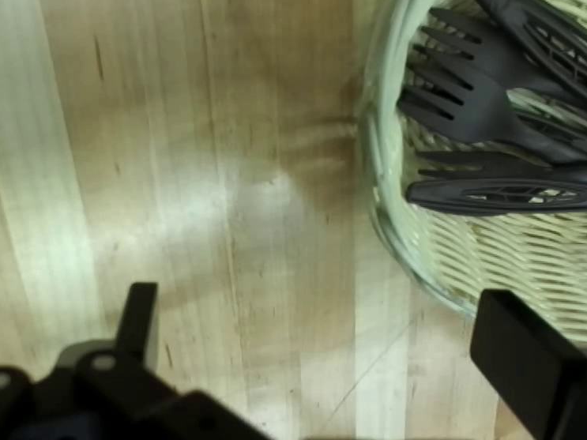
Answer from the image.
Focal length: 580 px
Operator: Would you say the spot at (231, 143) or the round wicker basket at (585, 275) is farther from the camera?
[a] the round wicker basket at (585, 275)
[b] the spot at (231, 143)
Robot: [a] the round wicker basket at (585, 275)
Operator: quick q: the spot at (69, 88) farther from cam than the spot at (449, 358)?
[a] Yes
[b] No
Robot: [b] No
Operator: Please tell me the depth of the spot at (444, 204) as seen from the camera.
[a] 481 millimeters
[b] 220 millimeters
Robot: [b] 220 millimeters
